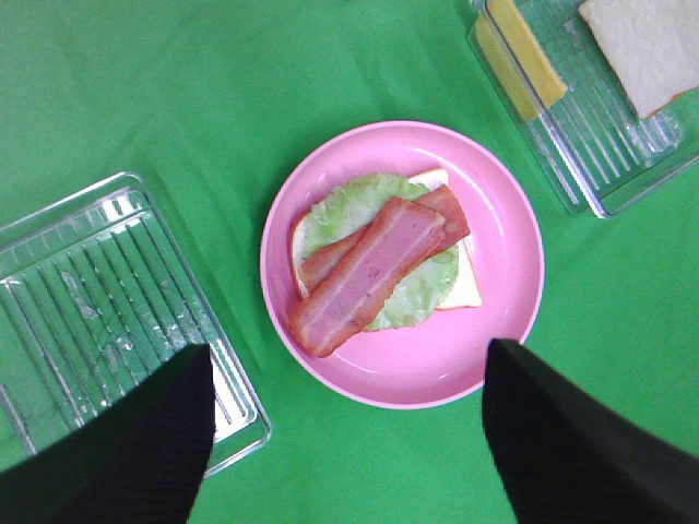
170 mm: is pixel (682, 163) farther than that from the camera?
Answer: yes
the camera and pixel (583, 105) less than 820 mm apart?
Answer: yes
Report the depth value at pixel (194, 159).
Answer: ~404 mm
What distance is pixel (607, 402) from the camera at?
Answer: ~436 mm
